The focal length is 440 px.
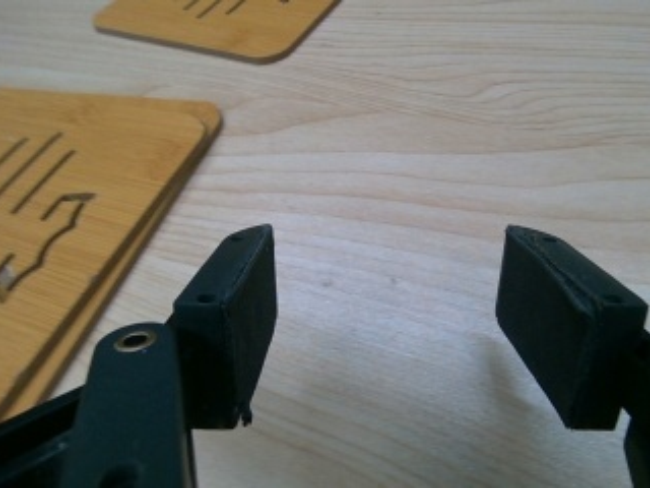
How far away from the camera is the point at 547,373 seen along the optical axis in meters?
0.082

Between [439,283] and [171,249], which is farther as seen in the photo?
[171,249]

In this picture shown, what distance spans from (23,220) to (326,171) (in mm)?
116

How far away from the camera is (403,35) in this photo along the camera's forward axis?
0.203 meters

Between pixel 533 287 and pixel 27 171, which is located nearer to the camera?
pixel 533 287

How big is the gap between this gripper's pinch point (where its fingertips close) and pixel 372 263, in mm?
25

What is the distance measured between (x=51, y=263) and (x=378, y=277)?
0.114 m

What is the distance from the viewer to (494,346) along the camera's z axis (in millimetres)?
115

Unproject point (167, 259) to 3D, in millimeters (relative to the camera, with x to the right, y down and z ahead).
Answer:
(-53, 5, 153)

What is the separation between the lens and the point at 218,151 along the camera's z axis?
0.590 ft

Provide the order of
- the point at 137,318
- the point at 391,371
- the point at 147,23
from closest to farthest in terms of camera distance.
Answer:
1. the point at 391,371
2. the point at 137,318
3. the point at 147,23

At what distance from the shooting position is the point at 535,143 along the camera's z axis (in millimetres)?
151

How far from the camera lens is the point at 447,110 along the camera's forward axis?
16.8cm

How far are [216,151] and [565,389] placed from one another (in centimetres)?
14.9

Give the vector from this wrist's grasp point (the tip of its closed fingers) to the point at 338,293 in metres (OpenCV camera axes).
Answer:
(-0.012, 0.006, 0.021)

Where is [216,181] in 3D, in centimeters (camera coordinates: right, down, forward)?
(-4.1, -2.3, 17.0)

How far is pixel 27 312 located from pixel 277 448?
0.316ft

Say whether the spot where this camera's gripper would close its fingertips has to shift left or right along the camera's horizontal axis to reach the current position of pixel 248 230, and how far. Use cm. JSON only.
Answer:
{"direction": "left", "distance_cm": 3.4}

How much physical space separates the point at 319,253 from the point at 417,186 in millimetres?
41

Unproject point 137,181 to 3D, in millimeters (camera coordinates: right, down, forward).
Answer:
(-71, -24, 172)

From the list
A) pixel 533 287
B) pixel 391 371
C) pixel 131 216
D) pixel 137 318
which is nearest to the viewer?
pixel 533 287

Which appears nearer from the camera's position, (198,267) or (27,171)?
(198,267)

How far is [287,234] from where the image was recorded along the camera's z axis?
14.9cm

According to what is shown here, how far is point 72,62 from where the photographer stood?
0.248 metres

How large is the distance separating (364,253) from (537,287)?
0.204 feet

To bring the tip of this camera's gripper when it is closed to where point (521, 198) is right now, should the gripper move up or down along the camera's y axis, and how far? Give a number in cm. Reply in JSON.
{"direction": "up", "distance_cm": 2.3}

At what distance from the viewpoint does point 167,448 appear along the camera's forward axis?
0.051 m
